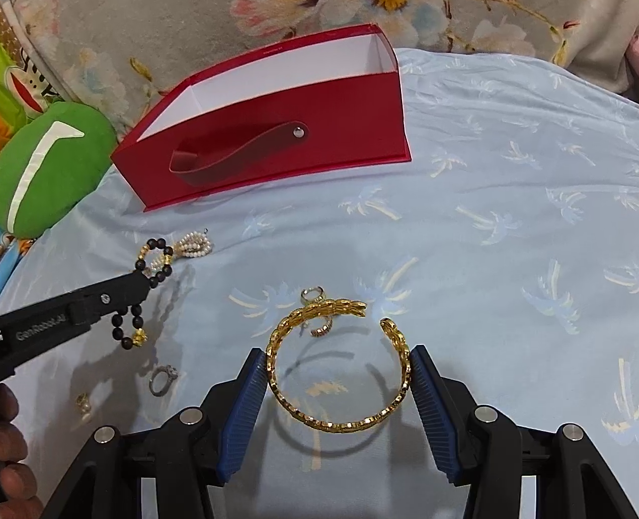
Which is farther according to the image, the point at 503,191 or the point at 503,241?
the point at 503,191

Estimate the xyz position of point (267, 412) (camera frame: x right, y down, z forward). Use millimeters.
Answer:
(-28, 79, 147)

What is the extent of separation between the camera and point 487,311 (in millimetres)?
156

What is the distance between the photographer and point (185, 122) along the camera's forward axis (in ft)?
0.853

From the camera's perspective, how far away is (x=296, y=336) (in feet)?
0.578

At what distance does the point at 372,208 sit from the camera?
0.790 ft

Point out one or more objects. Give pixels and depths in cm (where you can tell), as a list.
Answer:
- small earring (83, 402): 17.2 cm
- box (276, 125): 26.3 cm
- open gold cuff bangle (337, 368)
- silver ring (164, 377)

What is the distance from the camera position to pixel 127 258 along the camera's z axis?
283mm

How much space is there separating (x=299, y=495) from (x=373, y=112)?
276mm

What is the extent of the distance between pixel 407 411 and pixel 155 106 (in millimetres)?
472

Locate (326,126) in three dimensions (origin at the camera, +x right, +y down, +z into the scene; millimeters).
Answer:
(5, -119, 262)

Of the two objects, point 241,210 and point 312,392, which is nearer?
point 312,392

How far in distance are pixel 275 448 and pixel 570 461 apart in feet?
0.423

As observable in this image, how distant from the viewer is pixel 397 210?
233 mm

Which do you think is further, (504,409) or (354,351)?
(354,351)

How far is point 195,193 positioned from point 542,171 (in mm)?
364

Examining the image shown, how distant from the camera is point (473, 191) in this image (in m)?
0.230

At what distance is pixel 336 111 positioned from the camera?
0.248 meters
